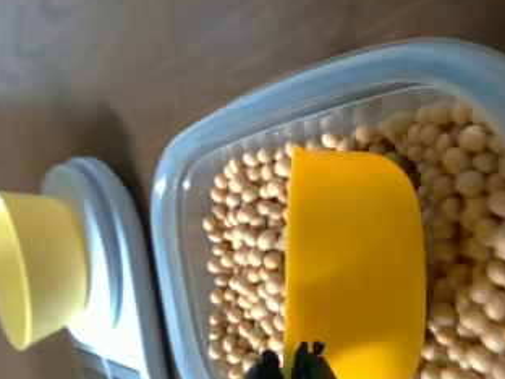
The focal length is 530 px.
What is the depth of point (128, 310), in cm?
37.3
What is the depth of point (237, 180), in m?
0.197
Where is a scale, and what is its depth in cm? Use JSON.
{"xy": [114, 331], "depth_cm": 39.5}
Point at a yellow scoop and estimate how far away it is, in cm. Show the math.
Location: (355, 256)
Endpoints: (287, 273), (425, 277)
Span in pixels = √((425 − 287)² + (277 − 273)²) = 138 px
Actual span ≈ 3.3 cm
Distance = focal length × actual span / span in pixels = 530 × 3.3 / 138 = 12.7 cm
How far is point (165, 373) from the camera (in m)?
0.381
